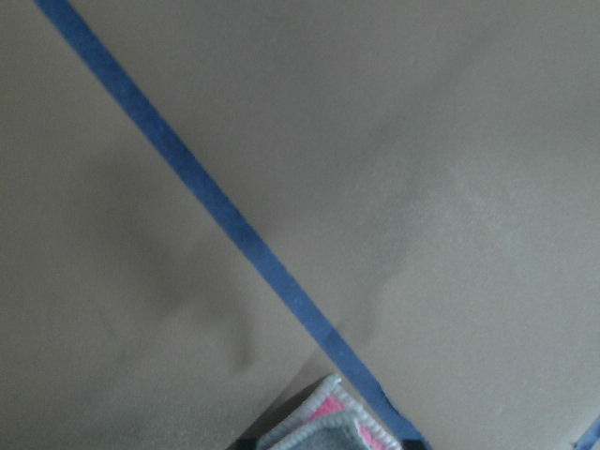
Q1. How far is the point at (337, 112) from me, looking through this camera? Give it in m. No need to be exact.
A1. 0.19 meters

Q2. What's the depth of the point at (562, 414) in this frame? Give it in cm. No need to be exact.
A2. 23 centimeters

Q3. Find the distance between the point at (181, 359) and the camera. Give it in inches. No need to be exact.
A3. 7 inches

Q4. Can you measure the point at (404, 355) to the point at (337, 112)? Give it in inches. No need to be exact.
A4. 5 inches

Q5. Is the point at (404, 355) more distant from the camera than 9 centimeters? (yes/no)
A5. Yes

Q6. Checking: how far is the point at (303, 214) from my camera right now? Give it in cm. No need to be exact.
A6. 19 centimeters

